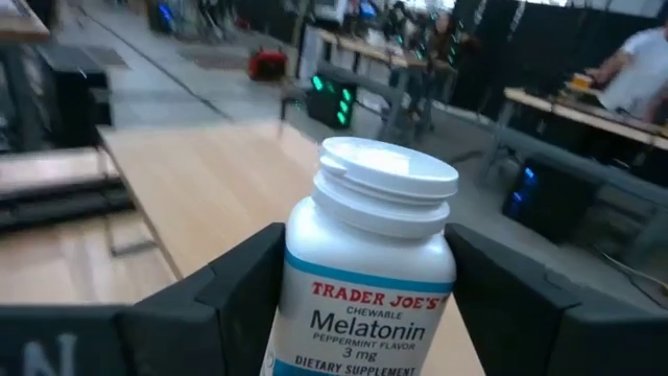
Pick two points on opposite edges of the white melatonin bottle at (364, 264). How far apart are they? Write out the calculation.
True span ≈ 4.6 cm
Edge pixels: (285, 251), (454, 280)
Apparent span = sqrt((454 - 285)^2 + (280 - 251)^2) = 171 px
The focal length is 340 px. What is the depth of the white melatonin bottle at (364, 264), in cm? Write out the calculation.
Distance from the camera = focal length * true span / apparent span = 340 * 4.6 / 171 = 9.1 cm
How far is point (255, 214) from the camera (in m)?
0.243
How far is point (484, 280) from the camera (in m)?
0.085
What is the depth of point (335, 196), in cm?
8.7
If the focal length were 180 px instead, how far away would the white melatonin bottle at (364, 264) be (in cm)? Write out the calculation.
Distance from the camera = focal length * true span / apparent span = 180 * 4.6 / 171 = 4.8 cm
